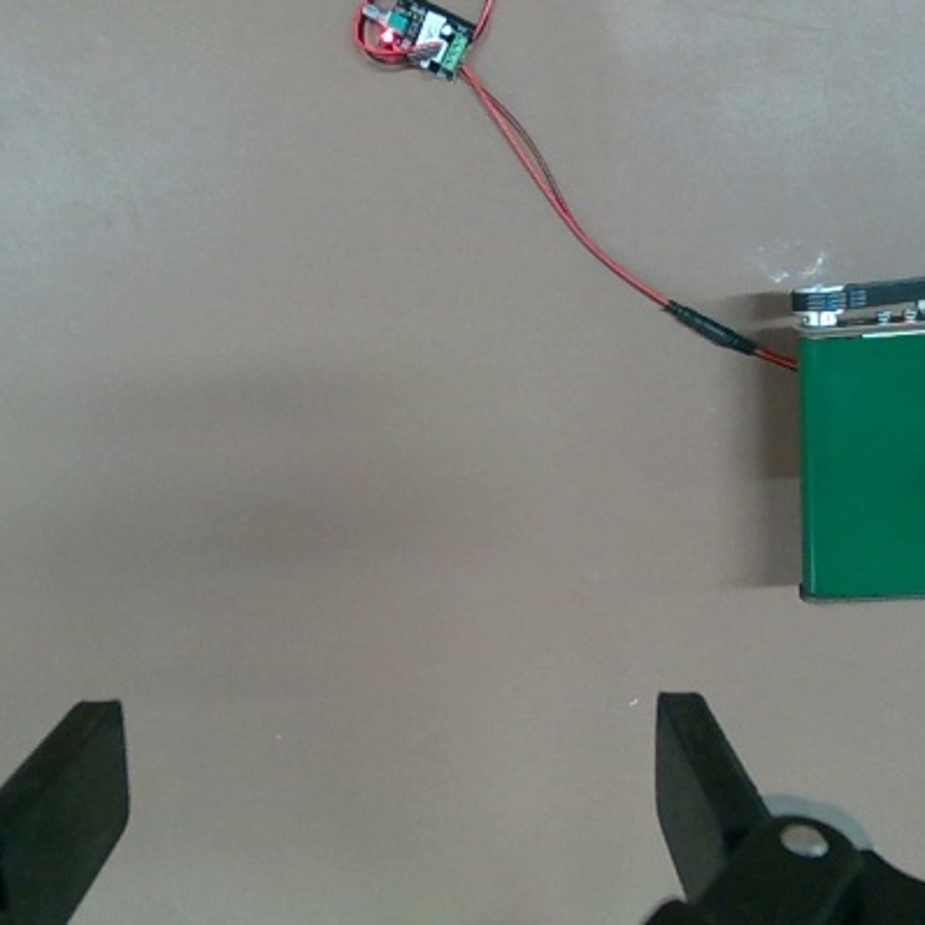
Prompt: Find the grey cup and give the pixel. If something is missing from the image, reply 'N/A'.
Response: N/A

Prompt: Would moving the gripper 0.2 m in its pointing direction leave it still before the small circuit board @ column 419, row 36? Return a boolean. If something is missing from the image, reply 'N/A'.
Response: True

